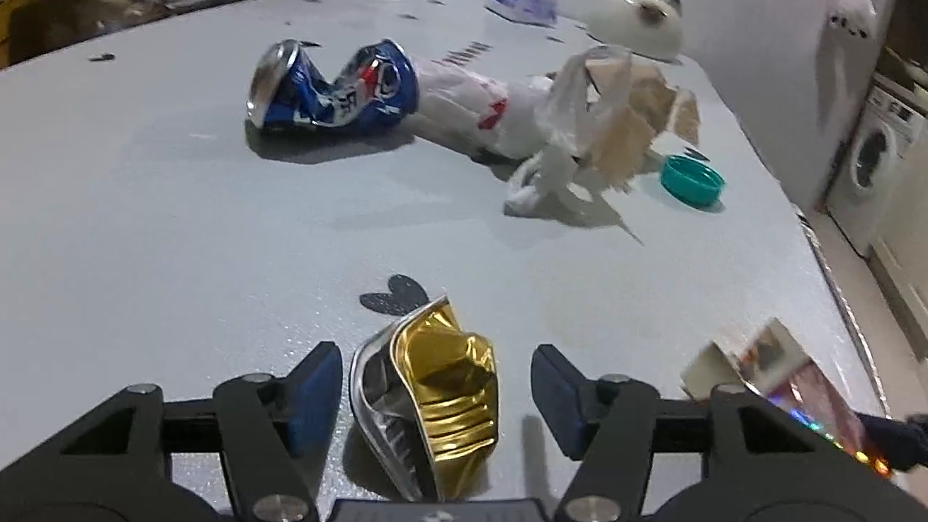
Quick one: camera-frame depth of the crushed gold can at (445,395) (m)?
0.136
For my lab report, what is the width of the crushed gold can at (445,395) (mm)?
41
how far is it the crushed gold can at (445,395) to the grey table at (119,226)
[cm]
17.6
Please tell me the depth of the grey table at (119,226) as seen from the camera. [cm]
21.5
